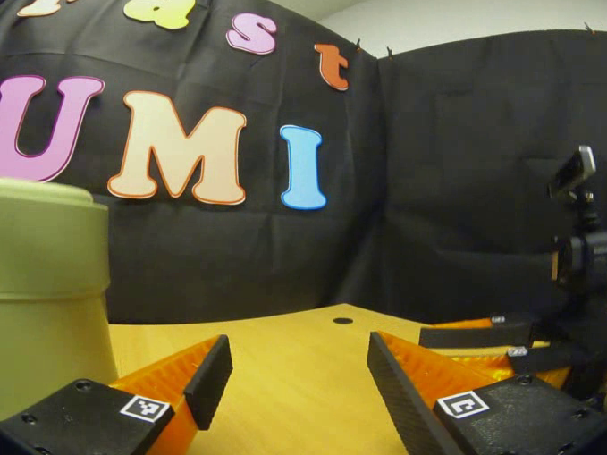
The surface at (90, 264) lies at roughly 9.6 cm from the camera.
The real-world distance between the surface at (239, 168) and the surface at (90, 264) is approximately 66.8 cm.
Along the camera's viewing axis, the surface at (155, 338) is 52.9 cm out.
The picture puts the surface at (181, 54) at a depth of 60.5 cm.
